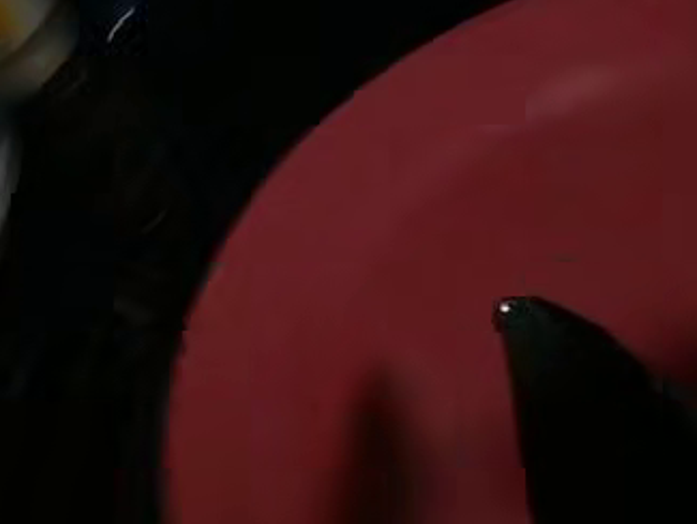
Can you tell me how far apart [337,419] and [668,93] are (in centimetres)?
11.5

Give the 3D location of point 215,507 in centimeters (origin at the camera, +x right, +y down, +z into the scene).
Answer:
(-2.8, 5.2, 18.4)

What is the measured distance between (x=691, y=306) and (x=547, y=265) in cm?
3.7

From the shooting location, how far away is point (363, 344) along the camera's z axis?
0.718 ft

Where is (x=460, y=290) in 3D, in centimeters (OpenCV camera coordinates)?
(2.7, 0.7, 22.1)

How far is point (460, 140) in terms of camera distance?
0.239 meters

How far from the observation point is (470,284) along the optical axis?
22.1 centimetres

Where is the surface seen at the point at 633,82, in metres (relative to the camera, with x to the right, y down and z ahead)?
(0.072, -0.046, 0.227)

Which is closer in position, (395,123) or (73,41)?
(395,123)

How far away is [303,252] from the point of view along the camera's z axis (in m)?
0.229

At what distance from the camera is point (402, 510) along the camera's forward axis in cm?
19.0

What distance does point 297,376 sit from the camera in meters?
0.211

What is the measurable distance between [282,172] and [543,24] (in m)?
0.083

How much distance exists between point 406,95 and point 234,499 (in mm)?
122

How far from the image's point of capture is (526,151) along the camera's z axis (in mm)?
232

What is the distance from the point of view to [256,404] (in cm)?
20.4

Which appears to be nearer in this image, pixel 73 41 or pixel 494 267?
pixel 494 267

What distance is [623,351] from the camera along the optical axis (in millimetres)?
94

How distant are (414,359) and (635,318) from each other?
0.052 metres

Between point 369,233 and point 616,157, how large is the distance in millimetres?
64
